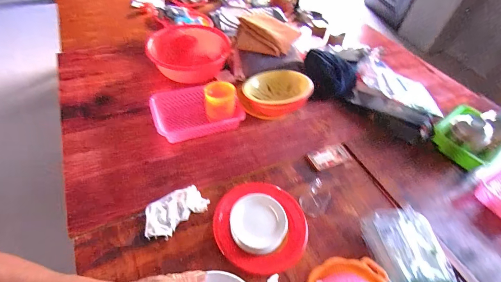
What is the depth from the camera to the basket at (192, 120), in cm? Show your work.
Opposite edges: (153, 123), (239, 102)
Real size across the view ≈ 32.9 cm
Size in the image = √((239 - 153)² + (123 - 102)²) = 89 px
Focal length ≈ 270 px
Depth = focal length · real size / size in the image = 270 · 32.9 / 89 = 99.8 cm
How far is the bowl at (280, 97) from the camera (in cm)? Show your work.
Opposite edges: (237, 91), (313, 91)
Real size across the view ≈ 30.2 cm
Size in the image = 313 - 237 = 76 px
Depth = focal length · real size / size in the image = 270 · 30.2 / 76 = 107.3 cm
